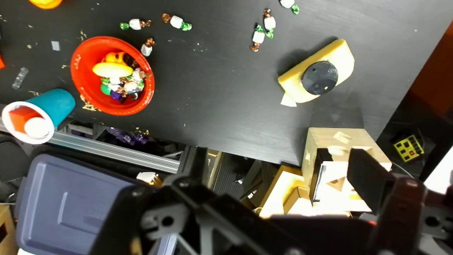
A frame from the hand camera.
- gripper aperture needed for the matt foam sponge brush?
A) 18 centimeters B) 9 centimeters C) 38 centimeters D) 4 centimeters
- B
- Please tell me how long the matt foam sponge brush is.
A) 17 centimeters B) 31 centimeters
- A
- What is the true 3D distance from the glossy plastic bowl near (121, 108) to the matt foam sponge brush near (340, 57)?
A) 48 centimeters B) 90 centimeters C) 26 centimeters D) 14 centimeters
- A
